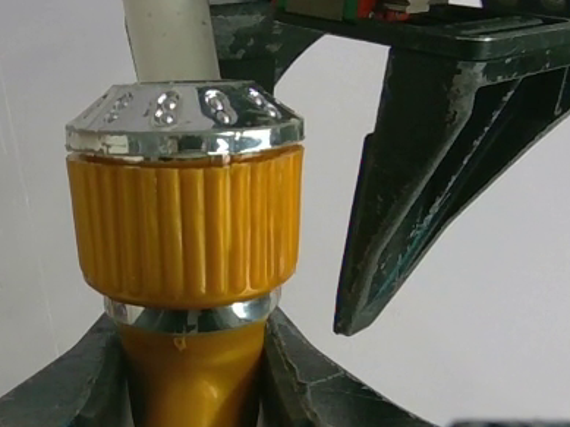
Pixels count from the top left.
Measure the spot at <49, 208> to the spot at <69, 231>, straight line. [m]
0.027 m
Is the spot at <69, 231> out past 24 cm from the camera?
Yes
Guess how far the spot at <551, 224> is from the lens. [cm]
58.4 cm
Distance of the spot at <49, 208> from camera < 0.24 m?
No
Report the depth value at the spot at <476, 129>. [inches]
6.9 in
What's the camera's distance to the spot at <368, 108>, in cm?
56.8 cm
